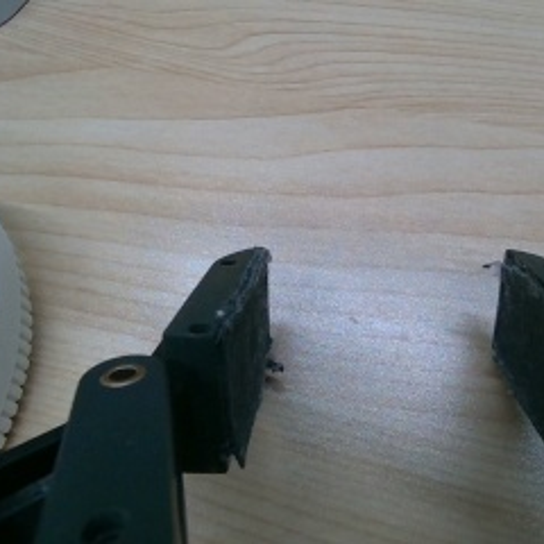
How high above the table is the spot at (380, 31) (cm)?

0.0 cm.

